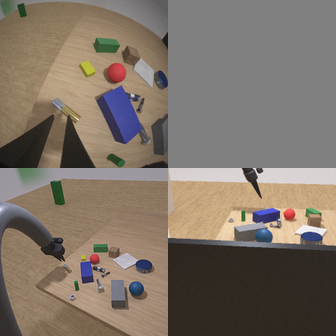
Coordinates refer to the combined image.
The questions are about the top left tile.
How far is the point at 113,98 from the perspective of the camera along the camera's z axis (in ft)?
0.589

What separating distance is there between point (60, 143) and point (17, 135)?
902 millimetres

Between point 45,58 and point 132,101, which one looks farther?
point 45,58

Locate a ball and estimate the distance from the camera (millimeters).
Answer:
(116,72), 208 millimeters

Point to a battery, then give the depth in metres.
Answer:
(66,110), 0.177 metres

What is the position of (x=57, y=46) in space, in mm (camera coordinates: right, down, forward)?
(-404, -589, 1214)

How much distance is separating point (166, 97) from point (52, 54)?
1306 millimetres

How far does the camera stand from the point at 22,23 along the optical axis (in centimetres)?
150.4

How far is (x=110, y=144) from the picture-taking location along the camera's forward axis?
0.175 m

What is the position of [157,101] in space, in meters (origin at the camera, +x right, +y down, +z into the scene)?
(0.299, 0.070, 0.257)

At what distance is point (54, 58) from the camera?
110.6cm

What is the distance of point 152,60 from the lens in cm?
36.8

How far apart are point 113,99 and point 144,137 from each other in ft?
0.554

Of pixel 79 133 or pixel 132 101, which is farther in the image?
pixel 132 101

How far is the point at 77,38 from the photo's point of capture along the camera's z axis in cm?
31.7

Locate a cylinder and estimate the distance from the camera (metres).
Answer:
(116, 160), 0.125 metres

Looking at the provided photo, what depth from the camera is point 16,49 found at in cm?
108.6

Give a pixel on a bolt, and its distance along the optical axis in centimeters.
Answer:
(145,137), 17.4 centimeters

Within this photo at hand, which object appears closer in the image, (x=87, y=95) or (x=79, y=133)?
(x=79, y=133)

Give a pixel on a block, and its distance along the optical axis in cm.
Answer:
[119,115], 16.5 cm

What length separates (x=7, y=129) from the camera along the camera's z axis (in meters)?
0.599
